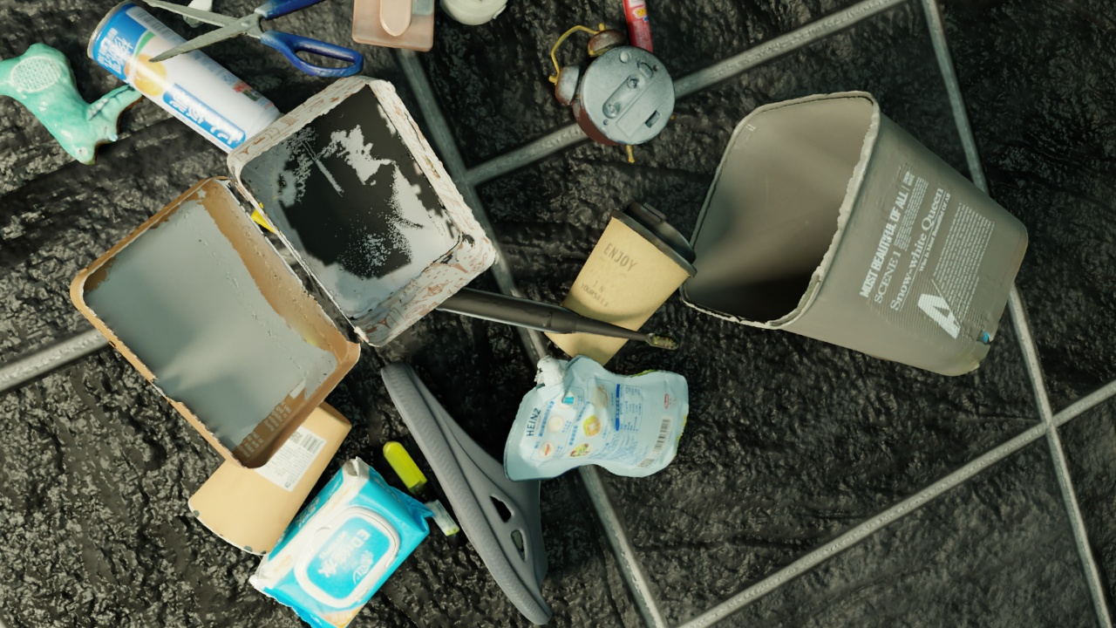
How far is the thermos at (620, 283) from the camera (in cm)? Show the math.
Edges: (672, 226), (555, 345)
True span across the line of sight ~ 14.8 cm
Apparent span = sqrt((672 - 555)**2 + (345 - 226)**2) = 167 px
Focal length ~ 800 px
Distance = focal length * true span / apparent span = 800 * 14.8 / 167 = 70.9 cm
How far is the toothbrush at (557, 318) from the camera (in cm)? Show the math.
Edges: (447, 298), (678, 344)
True span across the line of sight ~ 19.7 cm
Apparent span = sqrt((678 - 447)**2 + (344 - 298)**2) = 236 px
Distance = focal length * true span / apparent span = 800 * 19.7 / 236 = 66.8 cm
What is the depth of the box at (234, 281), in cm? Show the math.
Edges: (144, 378), (428, 143)
True span across the line of sight ~ 27.4 cm
Apparent span = sqrt((428 - 144)**2 + (378 - 143)**2) = 369 px
Distance = focal length * true span / apparent span = 800 * 27.4 / 369 = 59.4 cm
